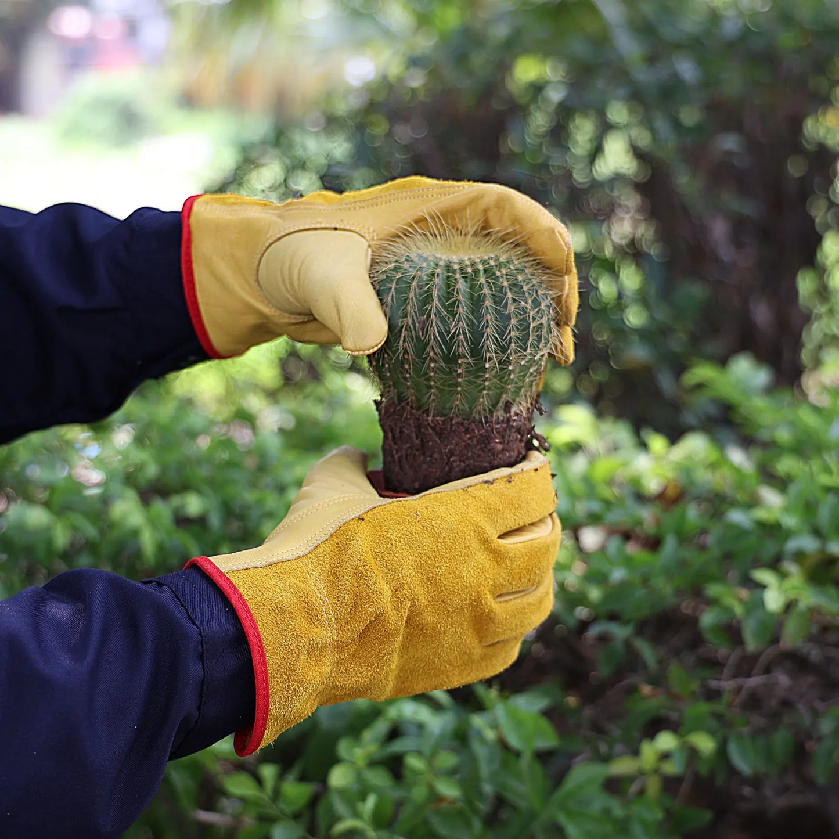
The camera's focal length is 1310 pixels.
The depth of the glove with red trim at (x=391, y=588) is 666 millimetres.
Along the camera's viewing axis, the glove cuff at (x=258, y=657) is 621 millimetres out.
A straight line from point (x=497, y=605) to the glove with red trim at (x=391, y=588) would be 70 millimetres long.
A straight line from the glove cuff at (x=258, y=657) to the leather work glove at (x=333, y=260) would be 234 millimetres long.
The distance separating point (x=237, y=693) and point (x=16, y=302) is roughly 294 millimetres.
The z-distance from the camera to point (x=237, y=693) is 626 millimetres.
